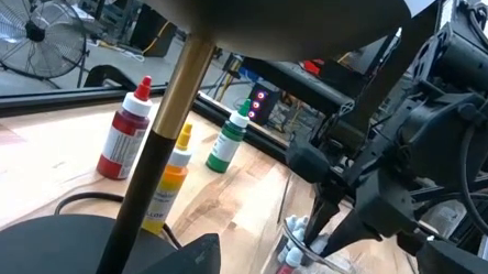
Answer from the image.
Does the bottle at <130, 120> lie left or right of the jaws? Left
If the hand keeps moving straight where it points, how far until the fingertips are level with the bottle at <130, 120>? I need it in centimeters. ~29.5 centimetres
